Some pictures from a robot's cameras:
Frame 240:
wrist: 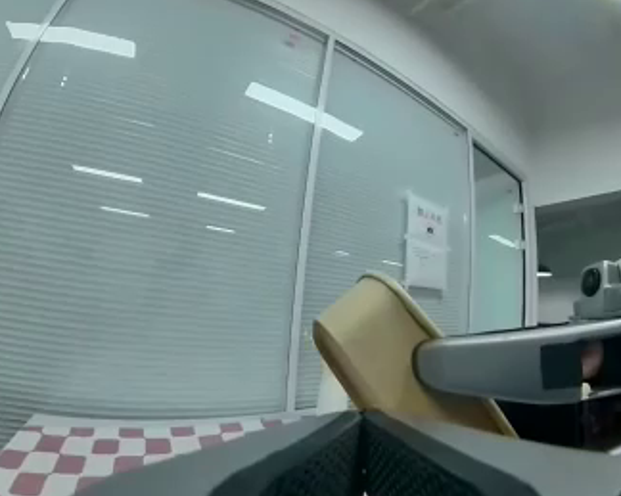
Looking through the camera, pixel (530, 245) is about 1.98 metres away.
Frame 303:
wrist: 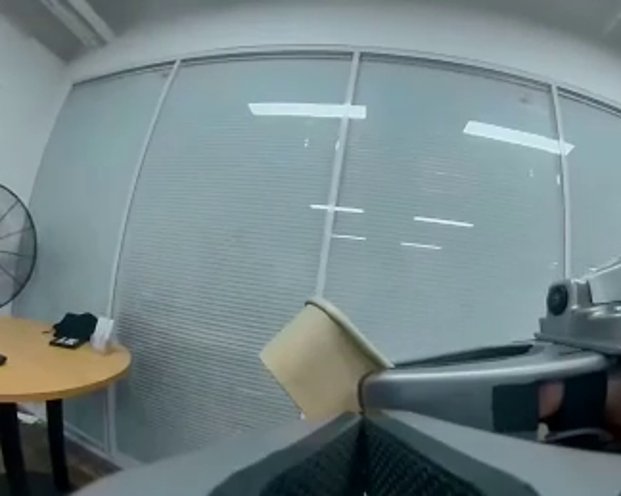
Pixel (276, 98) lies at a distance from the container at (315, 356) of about 1.51 metres.
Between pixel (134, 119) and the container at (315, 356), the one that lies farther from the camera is pixel (134, 119).
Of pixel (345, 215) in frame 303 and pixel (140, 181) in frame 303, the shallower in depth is pixel (345, 215) in frame 303.
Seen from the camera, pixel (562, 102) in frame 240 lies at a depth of 1.85 metres.
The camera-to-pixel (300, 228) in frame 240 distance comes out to 1.05 metres.
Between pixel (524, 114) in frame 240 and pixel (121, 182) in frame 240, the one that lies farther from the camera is pixel (524, 114) in frame 240.
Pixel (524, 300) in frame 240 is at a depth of 1.92 metres.
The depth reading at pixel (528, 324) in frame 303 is 0.98 metres.
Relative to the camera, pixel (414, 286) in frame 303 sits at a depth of 1.11 metres.
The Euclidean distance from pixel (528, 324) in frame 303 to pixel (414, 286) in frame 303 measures 0.52 metres.
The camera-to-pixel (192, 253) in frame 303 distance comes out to 1.33 metres.
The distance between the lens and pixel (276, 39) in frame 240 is 1.10 metres.
